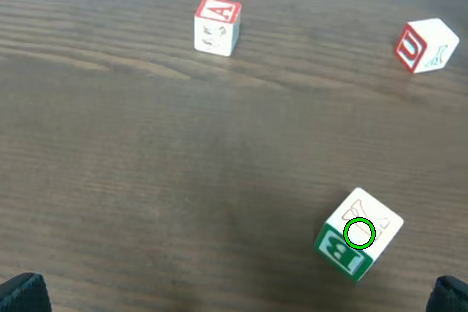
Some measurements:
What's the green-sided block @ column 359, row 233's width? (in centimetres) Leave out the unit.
3.0
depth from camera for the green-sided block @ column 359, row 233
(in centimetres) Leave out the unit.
20.3
